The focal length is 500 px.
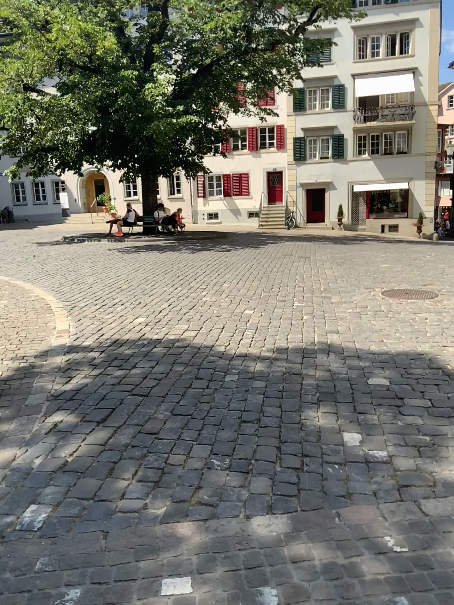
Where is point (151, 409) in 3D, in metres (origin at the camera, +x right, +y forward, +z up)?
(-0.55, 3.63, -0.78)

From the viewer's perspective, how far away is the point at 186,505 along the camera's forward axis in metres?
2.49

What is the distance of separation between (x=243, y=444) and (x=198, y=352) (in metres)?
1.87

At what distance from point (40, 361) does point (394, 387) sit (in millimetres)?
3200

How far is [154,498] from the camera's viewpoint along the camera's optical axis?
2557 mm

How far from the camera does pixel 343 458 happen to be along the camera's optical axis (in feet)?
9.56

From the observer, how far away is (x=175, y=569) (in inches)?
80.0

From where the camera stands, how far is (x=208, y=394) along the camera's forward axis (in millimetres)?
3871

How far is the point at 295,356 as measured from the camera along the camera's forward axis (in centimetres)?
468

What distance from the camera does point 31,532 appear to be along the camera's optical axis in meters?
2.33

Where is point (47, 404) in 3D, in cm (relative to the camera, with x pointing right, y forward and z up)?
(-136, 381, -78)

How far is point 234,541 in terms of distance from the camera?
2.21 m

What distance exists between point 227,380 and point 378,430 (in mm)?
1346

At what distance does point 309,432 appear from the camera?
10.6 ft

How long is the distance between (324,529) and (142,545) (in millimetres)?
813

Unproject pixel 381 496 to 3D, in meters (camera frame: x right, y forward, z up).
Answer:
(0.77, 2.54, -0.98)

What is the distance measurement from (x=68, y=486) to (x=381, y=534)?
5.24 feet
